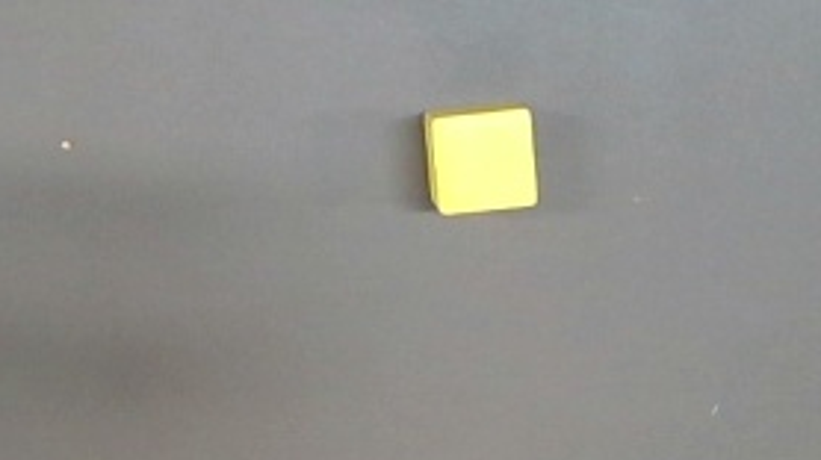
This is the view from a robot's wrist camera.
- grip width for the yellow block near (479, 151): 5.1 centimeters
- the yellow block near (479, 151) depth value: 57.0 centimeters
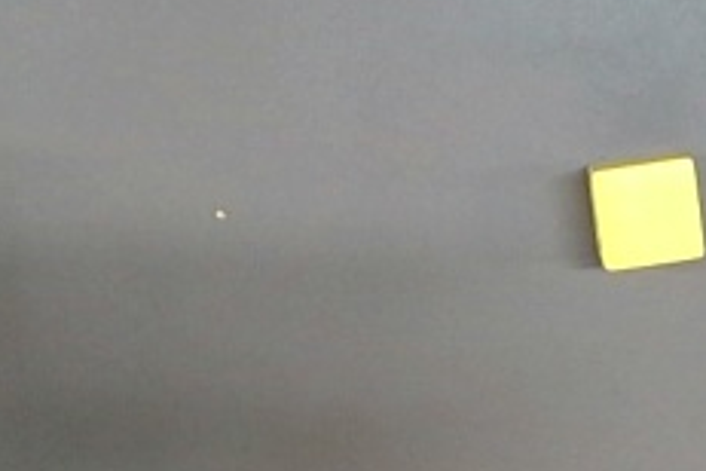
- the yellow block near (649, 224) depth value: 57.2 centimeters
